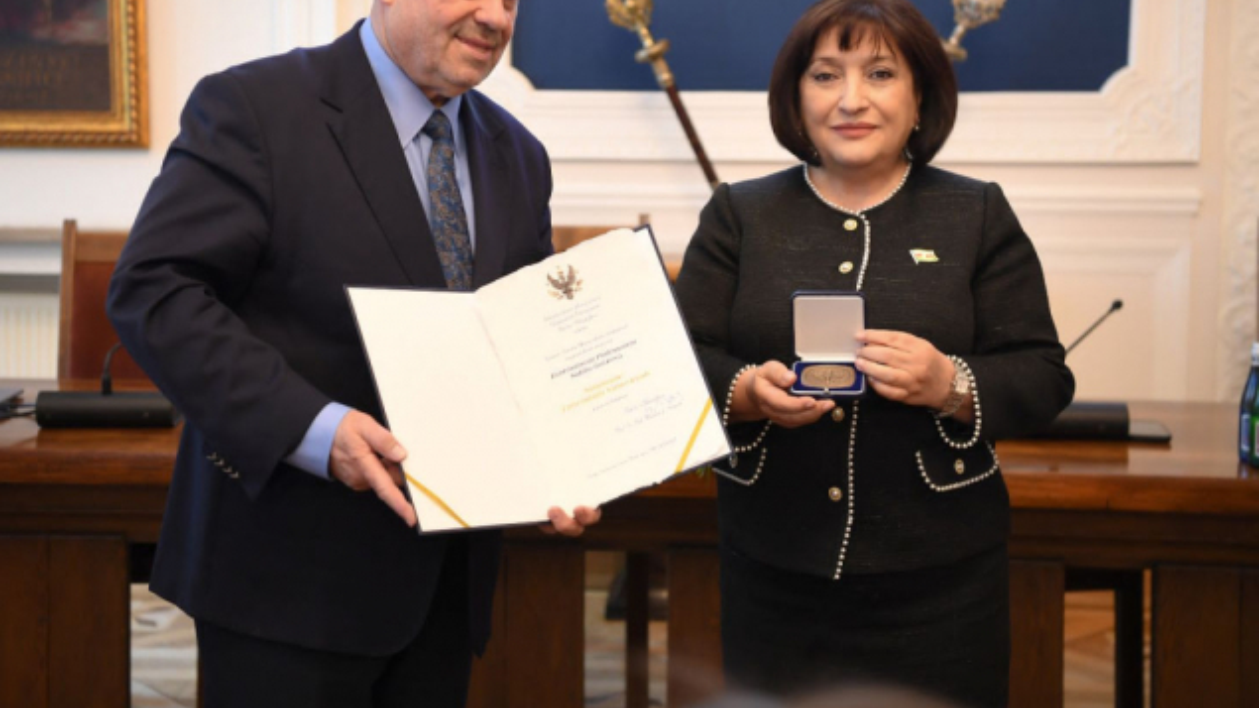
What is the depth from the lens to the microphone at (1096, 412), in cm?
241.4
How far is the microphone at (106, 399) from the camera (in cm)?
247.5
